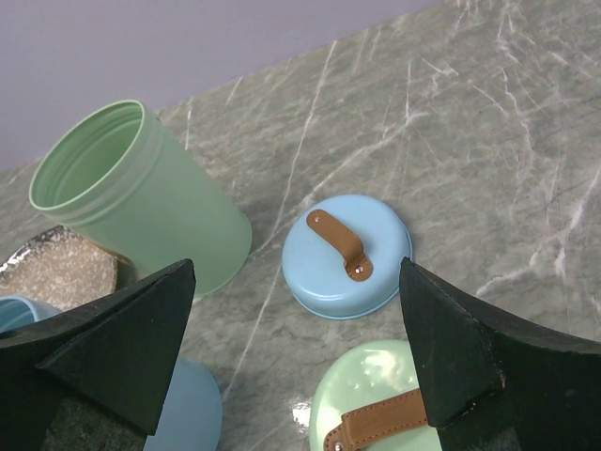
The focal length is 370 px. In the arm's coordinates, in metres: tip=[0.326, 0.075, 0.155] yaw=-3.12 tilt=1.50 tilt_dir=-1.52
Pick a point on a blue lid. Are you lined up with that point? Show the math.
Blue lid: pixel (315, 276)
Spot straight below the gripper: (378, 354)
Gap right in the image: about -0.043 m
Gap up in the image: about 0.064 m
Image right, in the arm's axes = (cos(yaw), sin(yaw)) = (cos(-3.12), sin(-3.12)) = (-1.000, -0.022)
Image up, in the arm's axes = (-sin(yaw), cos(yaw)) = (0.022, -1.000)
Move = gap right * image right + gap up * image up = -0.043 * (-1.000, -0.022) + 0.064 * (0.022, -1.000) = (0.044, -0.063) m
Target = tip + move = (0.326, 0.075) + (0.044, -0.063) = (0.370, 0.012) m
Distance to move = sqrt(0.044^2 + (-0.063)^2) = 0.077 m
Lined up (within 0.02 m)? 0.077 >= 0.02, so no
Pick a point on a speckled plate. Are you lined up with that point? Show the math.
Speckled plate: pixel (59, 270)
Spot straight below the gripper: (378, 354)
Gap right in the image: about -0.391 m
Gap up in the image: about 0.146 m
Image right, in the arm's axes = (cos(yaw), sin(yaw)) = (cos(-3.12), sin(-3.12)) = (-1.000, -0.022)
Image up, in the arm's axes = (-sin(yaw), cos(yaw)) = (0.022, -1.000)
Move = gap right * image right + gap up * image up = -0.391 * (-1.000, -0.022) + 0.146 * (0.022, -1.000) = (0.394, -0.137) m
Target = tip + move = (0.326, 0.075) + (0.394, -0.137) = (0.720, -0.062) m
Distance to move = sqrt(0.394^2 + (-0.137)^2) = 0.417 m
Lined up (within 0.02 m)? 0.417 >= 0.02, so no
